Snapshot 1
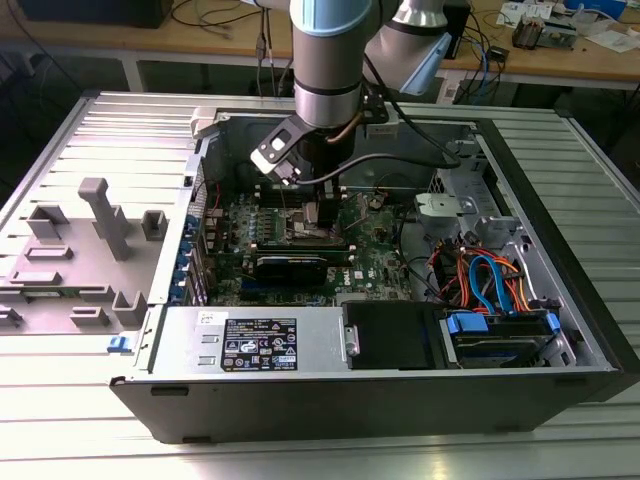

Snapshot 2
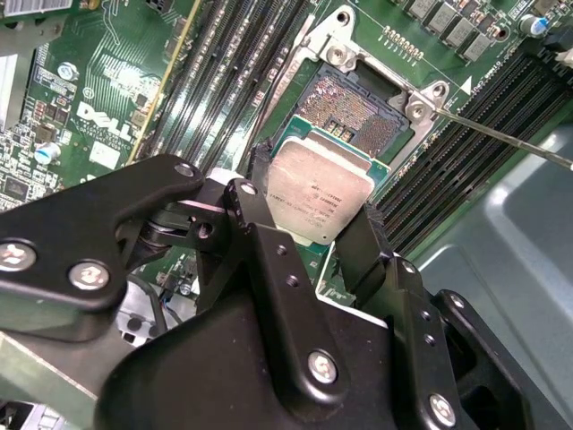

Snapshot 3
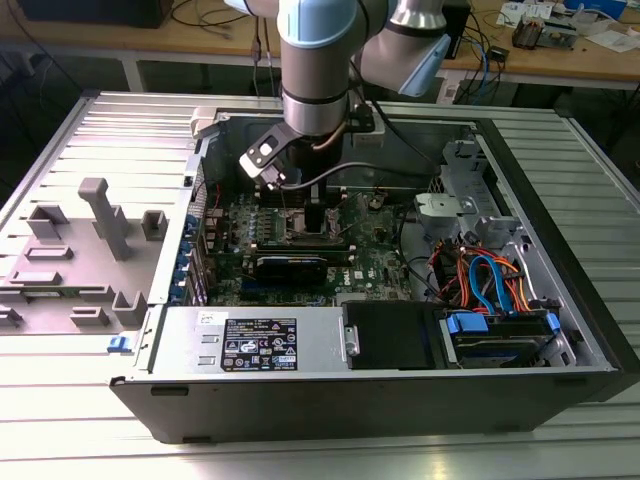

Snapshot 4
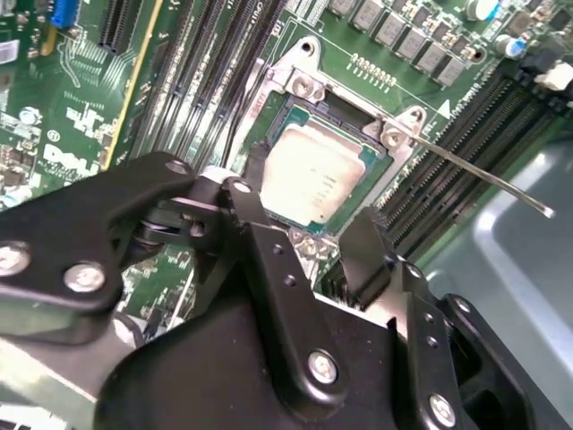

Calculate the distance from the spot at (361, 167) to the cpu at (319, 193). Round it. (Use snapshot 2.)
2 cm.
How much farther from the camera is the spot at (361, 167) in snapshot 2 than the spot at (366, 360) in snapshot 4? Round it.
7 cm.
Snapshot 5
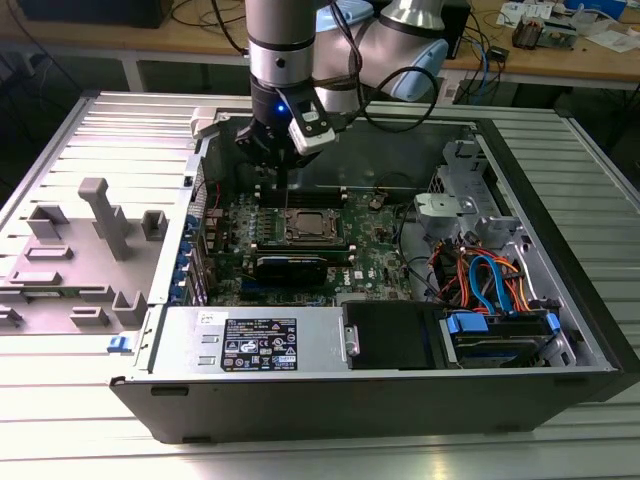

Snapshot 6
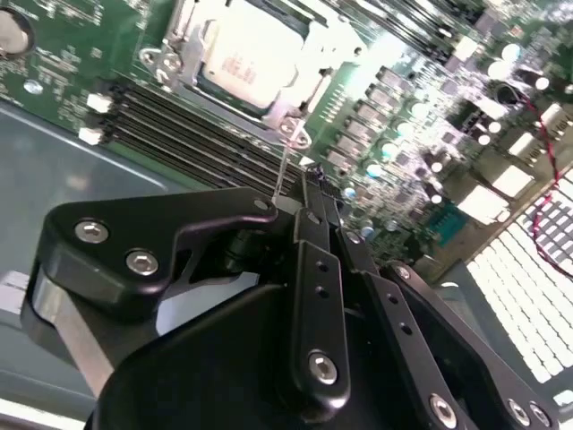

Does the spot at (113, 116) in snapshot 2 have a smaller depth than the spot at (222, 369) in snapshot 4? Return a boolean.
False
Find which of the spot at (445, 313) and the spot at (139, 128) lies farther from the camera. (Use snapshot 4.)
The spot at (139, 128).
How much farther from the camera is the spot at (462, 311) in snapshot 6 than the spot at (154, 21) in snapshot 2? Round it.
4 cm.
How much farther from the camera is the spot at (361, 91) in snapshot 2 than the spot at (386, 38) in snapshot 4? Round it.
3 cm.
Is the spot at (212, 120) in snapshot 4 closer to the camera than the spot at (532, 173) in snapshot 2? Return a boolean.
True
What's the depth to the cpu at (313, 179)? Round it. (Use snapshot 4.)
16 cm.
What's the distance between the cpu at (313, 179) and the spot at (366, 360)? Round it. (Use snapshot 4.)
10 cm.
